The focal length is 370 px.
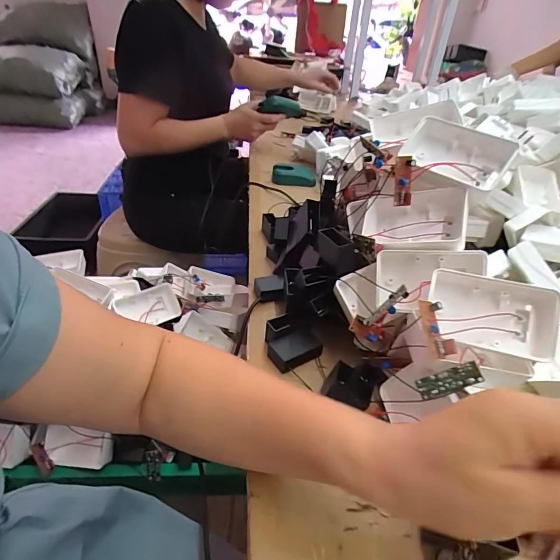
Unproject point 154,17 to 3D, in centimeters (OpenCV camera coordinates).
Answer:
(-30.2, -63.3, 89.3)

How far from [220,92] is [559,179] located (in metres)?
0.854

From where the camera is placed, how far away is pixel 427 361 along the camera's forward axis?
11.00 inches

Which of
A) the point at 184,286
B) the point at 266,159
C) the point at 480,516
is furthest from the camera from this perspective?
the point at 266,159

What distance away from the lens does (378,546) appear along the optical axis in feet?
0.811

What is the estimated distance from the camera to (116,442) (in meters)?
0.503

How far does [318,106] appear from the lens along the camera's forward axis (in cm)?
139.8

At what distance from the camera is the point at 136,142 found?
80.3 centimetres

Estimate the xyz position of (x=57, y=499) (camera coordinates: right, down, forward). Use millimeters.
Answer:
(-216, 213, 360)

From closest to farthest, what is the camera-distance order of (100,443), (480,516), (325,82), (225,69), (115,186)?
(480,516) < (100,443) < (225,69) < (325,82) < (115,186)

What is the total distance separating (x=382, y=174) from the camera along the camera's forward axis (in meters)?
0.371

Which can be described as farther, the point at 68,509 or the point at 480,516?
the point at 68,509

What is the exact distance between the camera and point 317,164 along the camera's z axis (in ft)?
2.878

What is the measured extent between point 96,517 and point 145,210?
0.860 m

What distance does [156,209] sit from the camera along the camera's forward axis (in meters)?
1.070

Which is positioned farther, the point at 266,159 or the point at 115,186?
the point at 115,186

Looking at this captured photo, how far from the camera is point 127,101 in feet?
2.501

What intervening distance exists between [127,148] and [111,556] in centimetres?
75.5

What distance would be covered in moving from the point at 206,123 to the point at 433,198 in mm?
680

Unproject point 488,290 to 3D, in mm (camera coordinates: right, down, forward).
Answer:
(167, 9, 298)

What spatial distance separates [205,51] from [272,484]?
0.984m

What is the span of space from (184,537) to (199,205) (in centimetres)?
80.3

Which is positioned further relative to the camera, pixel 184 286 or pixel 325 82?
pixel 325 82
